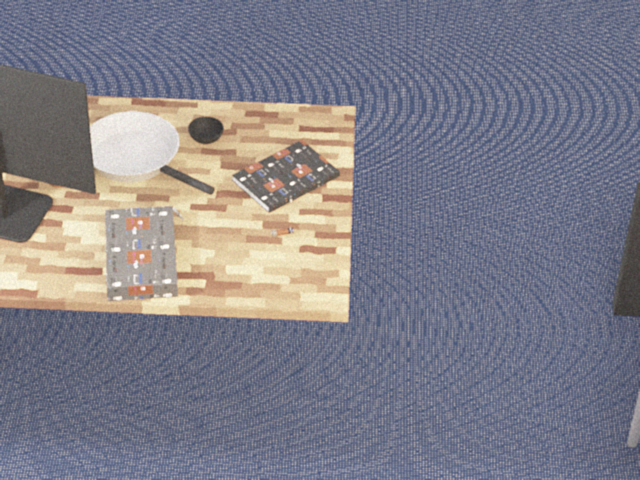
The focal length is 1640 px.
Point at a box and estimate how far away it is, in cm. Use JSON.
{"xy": [140, 253], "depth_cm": 374.8}
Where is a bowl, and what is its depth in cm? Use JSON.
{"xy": [205, 129], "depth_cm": 412.8}
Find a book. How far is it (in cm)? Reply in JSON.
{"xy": [285, 176], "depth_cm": 399.2}
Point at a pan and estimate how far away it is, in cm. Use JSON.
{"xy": [137, 149], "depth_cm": 407.2}
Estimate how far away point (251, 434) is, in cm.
454.7
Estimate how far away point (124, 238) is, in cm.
378.3
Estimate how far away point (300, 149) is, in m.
4.066
